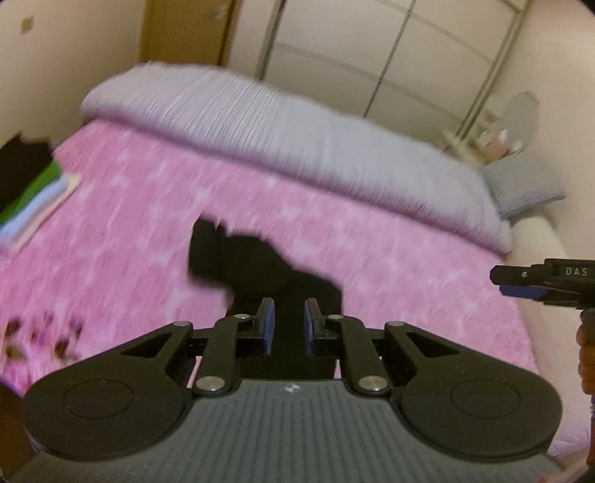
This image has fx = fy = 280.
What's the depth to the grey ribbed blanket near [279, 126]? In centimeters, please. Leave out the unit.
101.0
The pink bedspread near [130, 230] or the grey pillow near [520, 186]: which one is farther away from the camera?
grey pillow
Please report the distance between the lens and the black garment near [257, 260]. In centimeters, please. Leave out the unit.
71.4
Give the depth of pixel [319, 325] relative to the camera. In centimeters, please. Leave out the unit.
10.9
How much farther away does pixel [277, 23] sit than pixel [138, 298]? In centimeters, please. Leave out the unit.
106.1
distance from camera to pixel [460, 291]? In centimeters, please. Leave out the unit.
87.2
